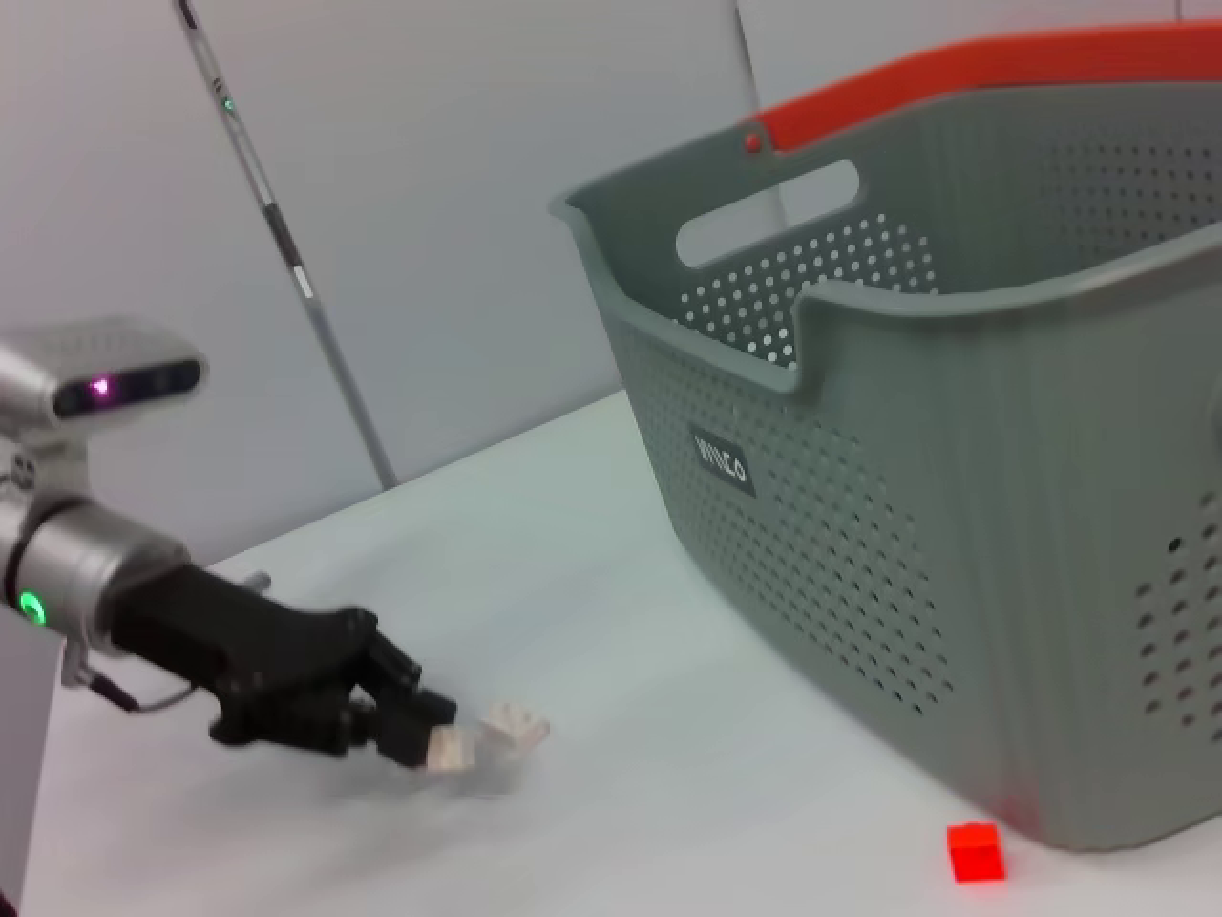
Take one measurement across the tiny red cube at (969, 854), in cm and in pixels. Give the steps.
Actual size ≈ 1.5 cm
Edge pixels: (952, 857), (999, 849)
Size in the image = √((999 − 952)² + (857 − 849)²) = 48 px
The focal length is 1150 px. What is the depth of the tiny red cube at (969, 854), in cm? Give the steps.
Depth = focal length × actual size ÷ size in the image = 1150 × 1.5 ÷ 48 = 35.9 cm
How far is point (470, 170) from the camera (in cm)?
81.7
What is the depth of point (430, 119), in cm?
79.5
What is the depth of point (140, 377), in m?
0.47
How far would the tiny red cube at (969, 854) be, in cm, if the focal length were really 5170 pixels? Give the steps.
Depth = focal length × actual size ÷ size in the image = 5170 × 1.5 ÷ 48 = 161.6 cm
